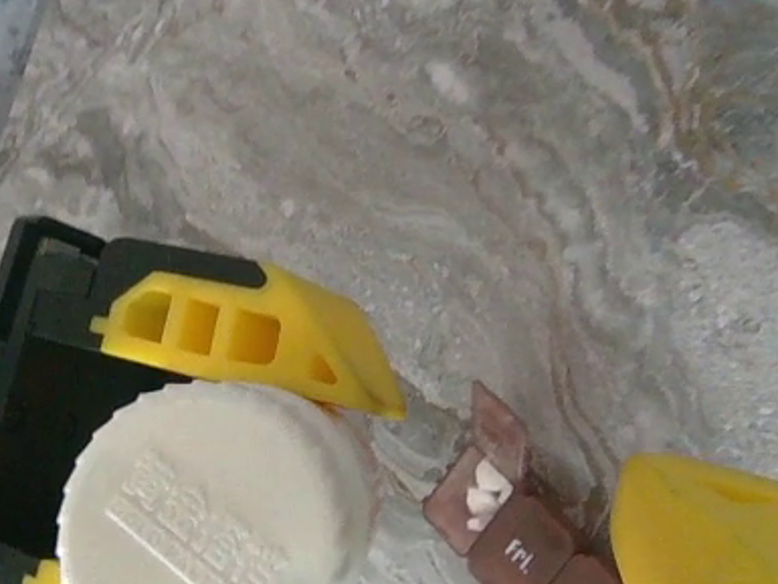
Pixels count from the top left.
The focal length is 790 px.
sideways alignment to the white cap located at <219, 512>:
left 0.9cm
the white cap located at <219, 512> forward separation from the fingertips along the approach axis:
0.9cm
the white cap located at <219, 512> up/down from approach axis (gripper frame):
down 1.2cm
